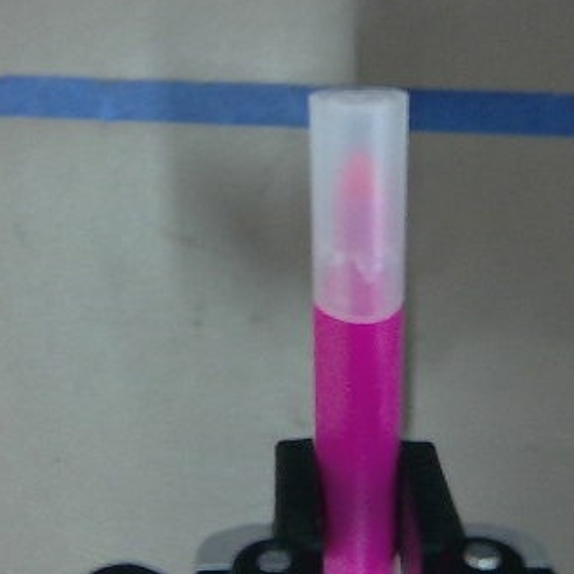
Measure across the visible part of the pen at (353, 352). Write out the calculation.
True size ~ 1.5 cm
Edges: (316, 352), (401, 352)
Apparent size = 401 - 316 = 85 px
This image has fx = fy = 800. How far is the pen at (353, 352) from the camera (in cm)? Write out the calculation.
Distance from the camera = focal length * true size / apparent size = 800 * 1.5 / 85 = 14.1 cm
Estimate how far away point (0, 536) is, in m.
0.227
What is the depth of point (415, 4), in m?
0.180
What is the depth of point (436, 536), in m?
0.123
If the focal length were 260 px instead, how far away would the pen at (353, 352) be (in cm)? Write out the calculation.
Distance from the camera = focal length * true size / apparent size = 260 * 1.5 / 85 = 4.6 cm
